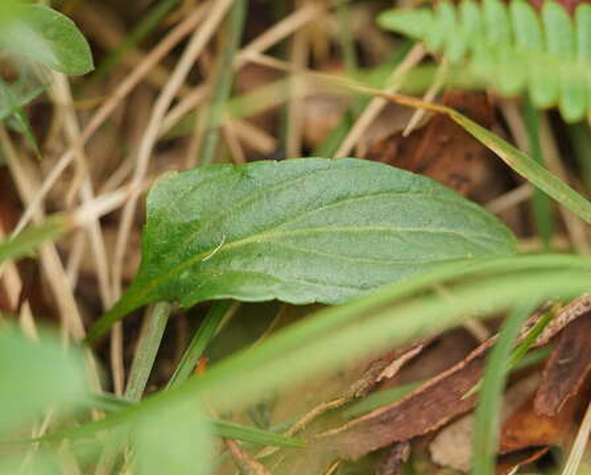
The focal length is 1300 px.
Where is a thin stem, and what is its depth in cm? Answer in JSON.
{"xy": [147, 348], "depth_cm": 14.0}
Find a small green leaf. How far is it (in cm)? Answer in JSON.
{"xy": [298, 234], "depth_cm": 13.6}
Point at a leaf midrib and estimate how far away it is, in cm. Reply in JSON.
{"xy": [292, 234], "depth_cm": 13.6}
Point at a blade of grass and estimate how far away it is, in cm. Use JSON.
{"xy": [538, 194], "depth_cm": 16.2}
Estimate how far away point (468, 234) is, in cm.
13.8
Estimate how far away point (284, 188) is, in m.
0.138
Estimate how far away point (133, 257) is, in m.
0.169
